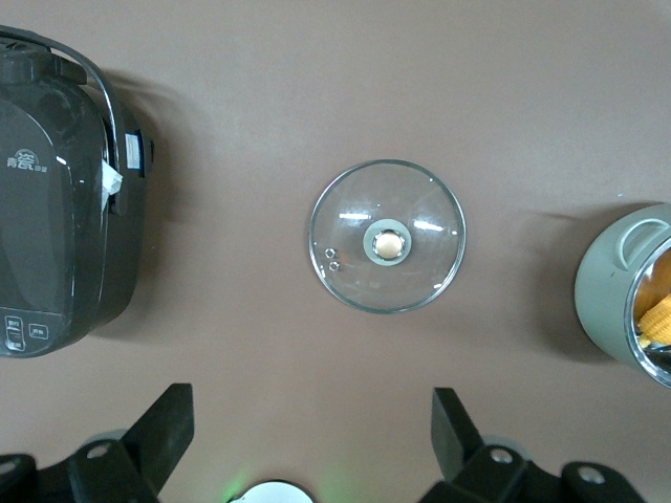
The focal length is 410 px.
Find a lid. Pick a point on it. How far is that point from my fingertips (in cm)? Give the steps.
Where the fingertips would meet: pixel (313, 409), depth ≈ 16.4 cm
Lid: pixel (388, 225), depth ≈ 59.2 cm
Forward = object depth - fingertip depth = 59.2 - 16.4 = 42.8 cm
Right of the fingertips ≈ 8.3 cm
Down from the fingertips ≈ -10.6 cm
Straight-line distance = √(forward² + right² + down²) = √(42.8² + 8.3² + (-10.6)²) = 44.9 cm
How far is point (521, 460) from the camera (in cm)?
10.4
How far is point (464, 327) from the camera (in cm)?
65.7
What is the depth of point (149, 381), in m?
0.692
